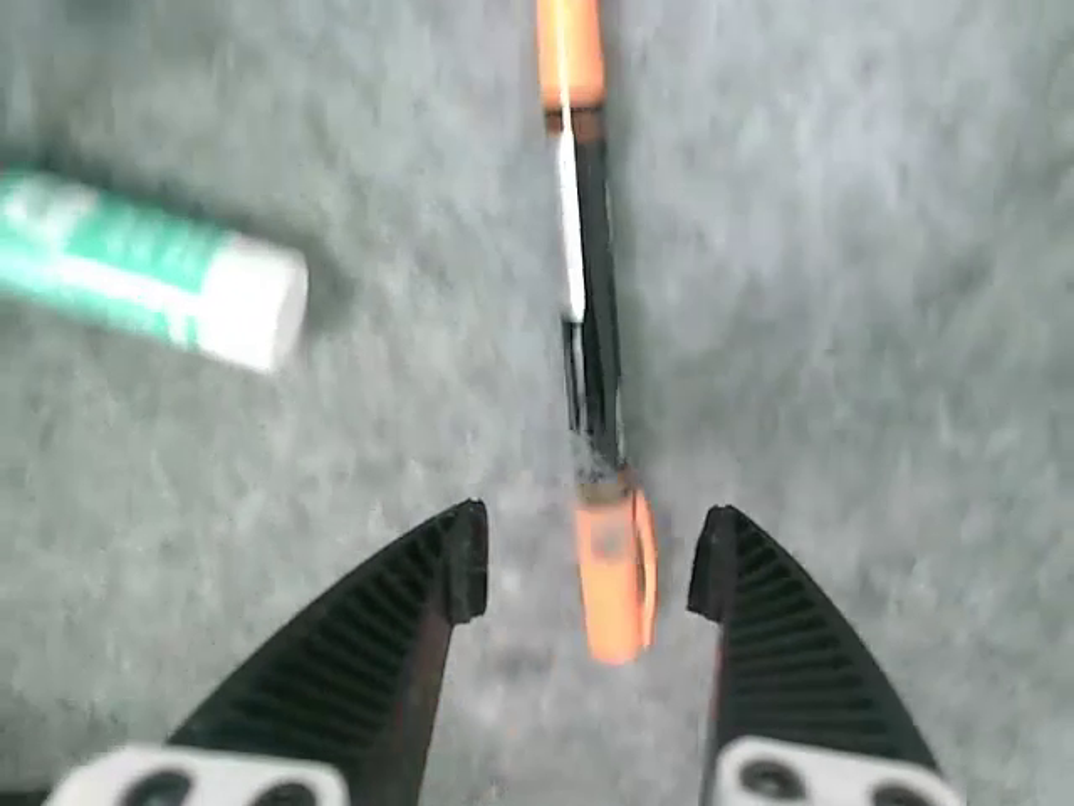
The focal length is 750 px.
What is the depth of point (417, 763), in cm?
9.6
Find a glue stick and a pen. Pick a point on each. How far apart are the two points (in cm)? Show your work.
Glue stick: pixel (161, 286), depth ≈ 12.5 cm
Pen: pixel (589, 334), depth ≈ 14.2 cm
Offset across the image ≈ 7.2 cm
Depth offset = 14.2 - 12.5 = 1.7 cm
Straight-line distance = √(offset across the image² + depth offset²) = √(7.2² + 1.7²) = 7.4 cm
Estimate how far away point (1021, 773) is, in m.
0.197
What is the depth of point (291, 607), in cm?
17.6
